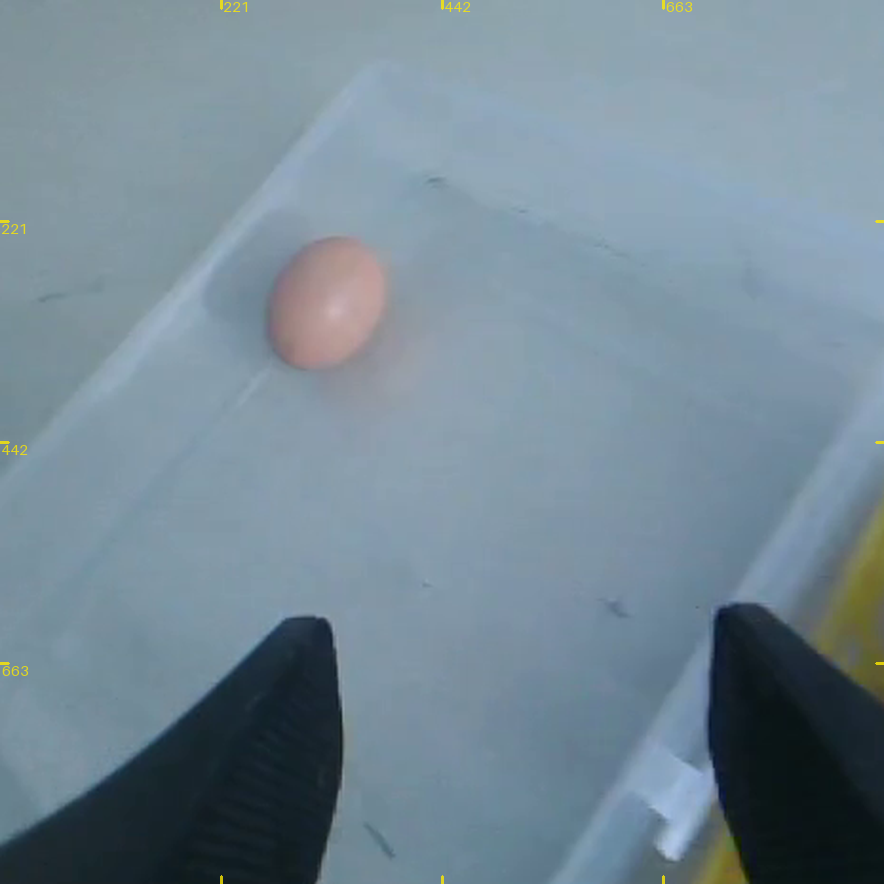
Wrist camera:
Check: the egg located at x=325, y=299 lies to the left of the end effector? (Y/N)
Y.
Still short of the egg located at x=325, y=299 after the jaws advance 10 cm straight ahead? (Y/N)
Y.
